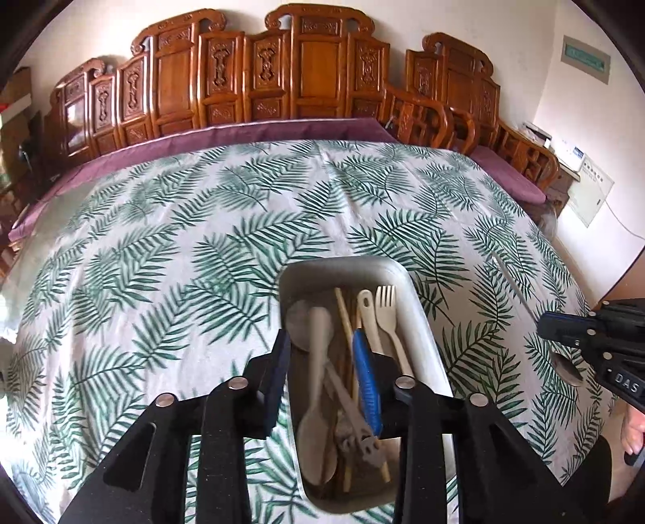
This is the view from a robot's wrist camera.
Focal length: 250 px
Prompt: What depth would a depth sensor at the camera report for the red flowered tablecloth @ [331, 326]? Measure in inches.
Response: No red flowered tablecloth visible.

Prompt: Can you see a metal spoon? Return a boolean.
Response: True

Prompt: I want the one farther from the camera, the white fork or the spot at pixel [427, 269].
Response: spot at pixel [427, 269]

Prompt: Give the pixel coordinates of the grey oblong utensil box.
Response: [423, 323]

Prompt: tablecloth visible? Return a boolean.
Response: True

